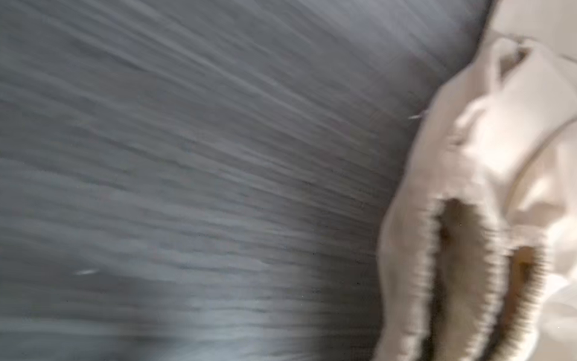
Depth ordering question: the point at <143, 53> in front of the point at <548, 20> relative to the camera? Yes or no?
Yes.
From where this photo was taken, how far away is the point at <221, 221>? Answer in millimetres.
122 millimeters.
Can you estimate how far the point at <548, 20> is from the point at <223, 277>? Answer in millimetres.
203 millimeters.
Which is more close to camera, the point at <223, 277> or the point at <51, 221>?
The point at <51, 221>.
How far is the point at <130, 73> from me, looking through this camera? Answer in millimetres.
109 millimeters.
